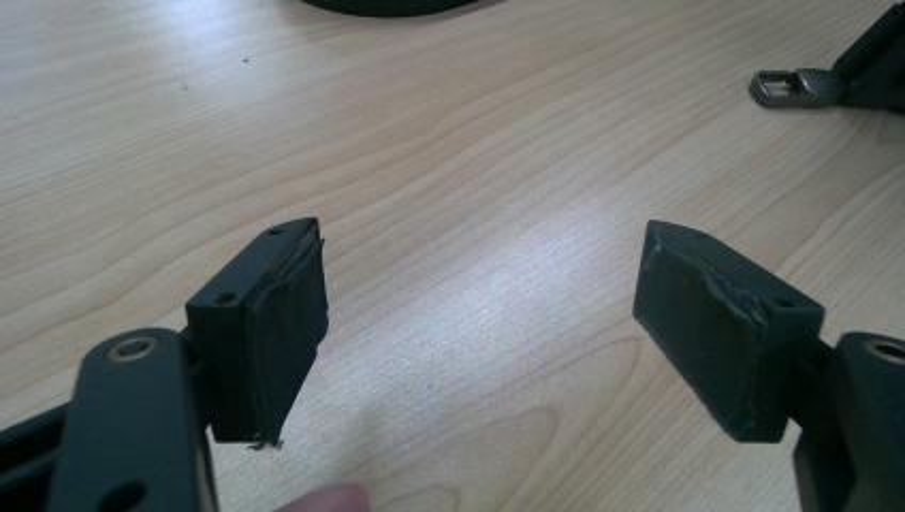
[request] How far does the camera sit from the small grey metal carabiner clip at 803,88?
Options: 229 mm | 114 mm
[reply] 229 mm
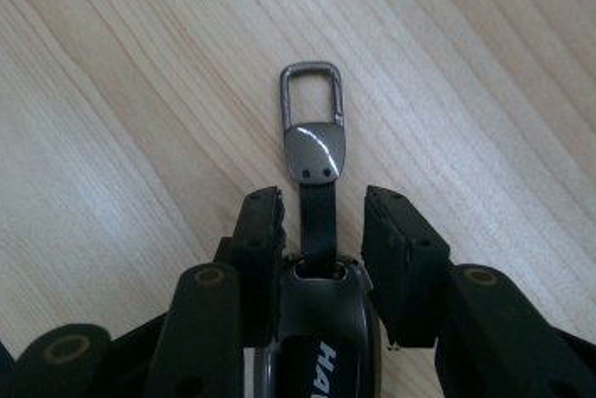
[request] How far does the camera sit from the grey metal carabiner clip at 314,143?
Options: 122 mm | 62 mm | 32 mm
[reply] 122 mm
